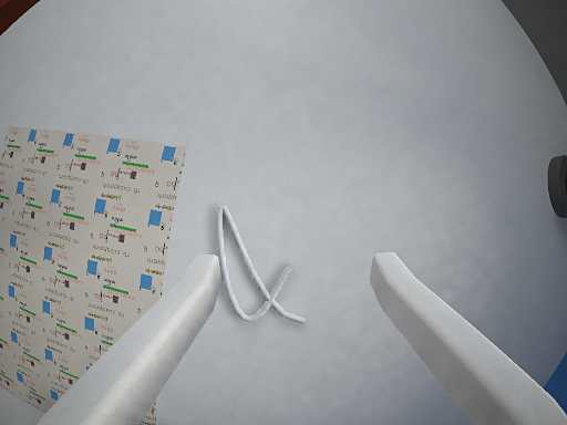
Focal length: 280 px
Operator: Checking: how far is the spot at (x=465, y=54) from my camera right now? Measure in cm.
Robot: about 25.1 centimeters
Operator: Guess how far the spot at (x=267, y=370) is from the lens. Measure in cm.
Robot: about 20.6 centimeters
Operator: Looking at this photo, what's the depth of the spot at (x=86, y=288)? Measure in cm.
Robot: about 18.8 centimeters
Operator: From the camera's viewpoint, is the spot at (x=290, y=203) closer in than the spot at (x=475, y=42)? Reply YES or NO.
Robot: YES
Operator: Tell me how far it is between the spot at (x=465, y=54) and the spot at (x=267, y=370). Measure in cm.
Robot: about 39.6 centimeters
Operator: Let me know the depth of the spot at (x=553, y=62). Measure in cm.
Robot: about 26.8 centimeters
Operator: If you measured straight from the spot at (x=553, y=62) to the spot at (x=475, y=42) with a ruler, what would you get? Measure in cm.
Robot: about 21.1 centimeters
